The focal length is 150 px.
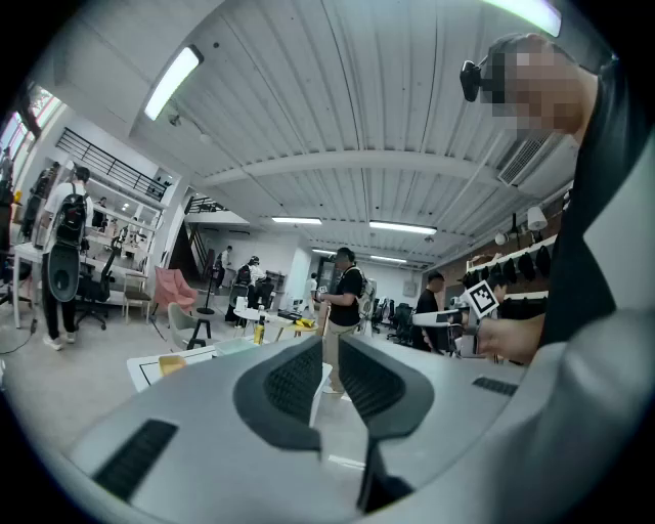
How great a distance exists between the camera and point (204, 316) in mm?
2602

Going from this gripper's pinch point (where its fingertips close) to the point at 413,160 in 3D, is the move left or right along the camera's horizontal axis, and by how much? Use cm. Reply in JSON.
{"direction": "right", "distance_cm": 98.1}

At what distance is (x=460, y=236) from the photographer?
3043mm

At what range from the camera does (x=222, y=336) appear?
6.943ft

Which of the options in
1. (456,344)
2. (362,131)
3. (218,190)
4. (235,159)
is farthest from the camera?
(218,190)

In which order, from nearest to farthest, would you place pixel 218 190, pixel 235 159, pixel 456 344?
pixel 456 344, pixel 235 159, pixel 218 190

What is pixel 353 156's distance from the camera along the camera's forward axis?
1681 mm

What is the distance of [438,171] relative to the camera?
4.684ft

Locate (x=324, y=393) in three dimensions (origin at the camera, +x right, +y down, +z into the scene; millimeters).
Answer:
(-36, 1538, 1486)

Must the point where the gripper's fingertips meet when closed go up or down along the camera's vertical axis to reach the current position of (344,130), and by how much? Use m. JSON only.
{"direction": "up", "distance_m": 1.540}

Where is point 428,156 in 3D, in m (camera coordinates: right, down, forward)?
(1.161, -1.231, 1.403)

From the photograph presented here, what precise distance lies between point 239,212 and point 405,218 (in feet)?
14.066

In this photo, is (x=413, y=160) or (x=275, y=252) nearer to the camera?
(x=413, y=160)

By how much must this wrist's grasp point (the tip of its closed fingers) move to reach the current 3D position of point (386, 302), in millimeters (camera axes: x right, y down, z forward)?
(1956, 1315, 4839)

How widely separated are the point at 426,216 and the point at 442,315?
10.400ft

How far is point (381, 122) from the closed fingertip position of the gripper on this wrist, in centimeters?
192.2

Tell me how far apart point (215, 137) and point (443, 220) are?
4302 millimetres

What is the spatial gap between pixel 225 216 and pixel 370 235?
5068 millimetres

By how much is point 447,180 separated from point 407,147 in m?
0.821

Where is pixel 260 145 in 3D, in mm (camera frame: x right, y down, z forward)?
(-962, -1658, 1799)

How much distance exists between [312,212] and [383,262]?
302.5 centimetres

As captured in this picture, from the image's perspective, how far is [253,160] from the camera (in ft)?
6.942

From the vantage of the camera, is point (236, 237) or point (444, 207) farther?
point (236, 237)

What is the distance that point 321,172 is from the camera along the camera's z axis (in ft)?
7.303

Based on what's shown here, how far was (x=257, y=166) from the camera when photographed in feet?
7.041

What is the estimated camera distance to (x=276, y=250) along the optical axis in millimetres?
5002

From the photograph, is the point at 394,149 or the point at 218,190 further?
the point at 218,190
